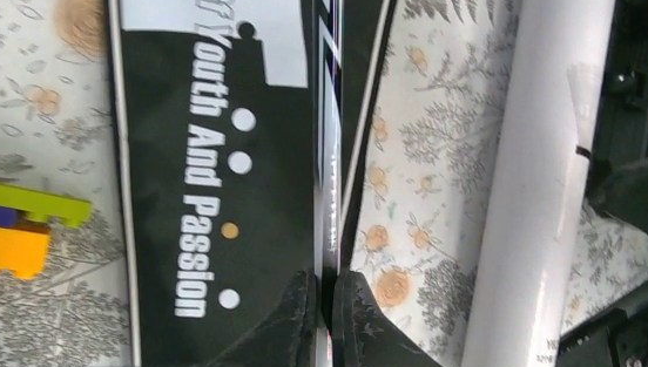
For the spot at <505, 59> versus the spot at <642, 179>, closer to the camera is the spot at <642, 179>.
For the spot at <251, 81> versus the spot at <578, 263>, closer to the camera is the spot at <251, 81>.
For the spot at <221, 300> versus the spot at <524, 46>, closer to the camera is the spot at <221, 300>.
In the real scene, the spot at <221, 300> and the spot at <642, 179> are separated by 21.6 centimetres, point to point.
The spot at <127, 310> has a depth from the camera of 29.2 centimetres.
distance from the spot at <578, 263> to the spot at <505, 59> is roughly 19.5 centimetres
